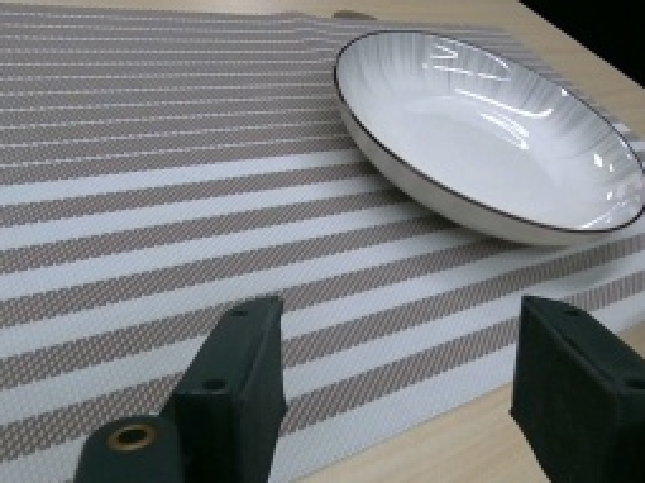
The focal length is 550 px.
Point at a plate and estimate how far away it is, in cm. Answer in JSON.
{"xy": [471, 132], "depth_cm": 35.2}
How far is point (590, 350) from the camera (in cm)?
8.0
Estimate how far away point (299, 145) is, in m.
0.289
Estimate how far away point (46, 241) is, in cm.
20.3
